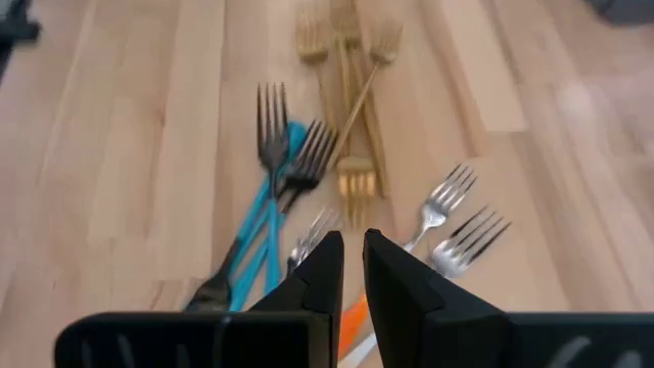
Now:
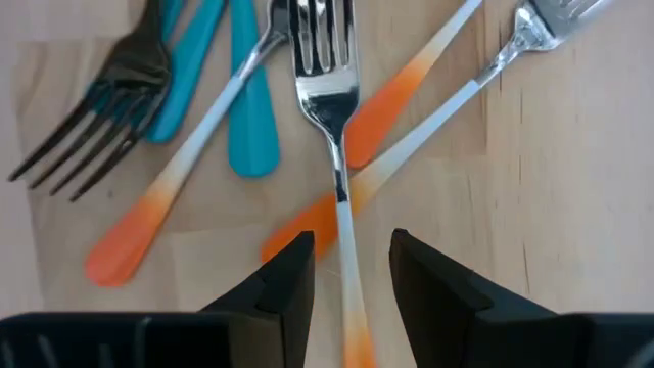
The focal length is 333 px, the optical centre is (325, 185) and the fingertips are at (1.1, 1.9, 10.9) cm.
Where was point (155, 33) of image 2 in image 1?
[223, 277]
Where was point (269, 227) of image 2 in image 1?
out of view
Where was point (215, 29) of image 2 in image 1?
[258, 270]
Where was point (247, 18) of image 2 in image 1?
[275, 265]
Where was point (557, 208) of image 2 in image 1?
out of view
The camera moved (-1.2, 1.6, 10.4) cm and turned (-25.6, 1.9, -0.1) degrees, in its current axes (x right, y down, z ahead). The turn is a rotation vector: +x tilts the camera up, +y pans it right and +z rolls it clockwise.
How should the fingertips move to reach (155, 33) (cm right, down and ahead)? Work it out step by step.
Match in image 1: (223, 277)
Lens distortion: small
With the camera's turn undone = (223, 277) rotated by (25.6, -1.9, 0.1) degrees = (213, 125)
Shift in y = 125 − 33 = 92 px
Pixels from centre = 125 − 185 = -60 px
Depth = (focal length × move down − pixels from centre × move ahead) ÷ shift = (333 × 1.6 − (-60) × 10.4) ÷ 92 = (532.8 − (-624)) ÷ 92 = 1156.8 ÷ 92 = 12.6 cm
Right of the camera = (x − centre x) × depth ÷ focal length = (155 − 325) × 12.6 ÷ 333 = -6.4 cm
Down from the camera = (y − centre y) × depth ÷ focal length = (33 − 185) × 12.6 ÷ 333 = -5.8 cm
From the fingertips = (right, down, depth) − fingertips = (-6.4, -5.8, 12.6) − (1.1, 1.9, 10.9) = (-7.5, -7.7, 1.7) cm
Is that point where the fingertips would close? no
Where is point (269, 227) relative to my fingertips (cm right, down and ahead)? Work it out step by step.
Match in image 1: out of view, so can't triangulate
Depth by eye ≈ 13.2 cm
Right of the camera = (x − centre x) × depth ÷ focal length = (269 − 325) × 13.2 ÷ 333 = -2.2 cm
Down from the camera = (y − centre y) × depth ÷ focal length = (227 − 185) × 13.2 ÷ 333 = 1.7 cm
From the fingertips = (right, down, depth) − fingertips = (-2.2, 1.7, 13.2) − (1.1, 1.9, 10.9) = (-3.3, -0.2, 2.3) cm
Is that point where the fingertips would close? no
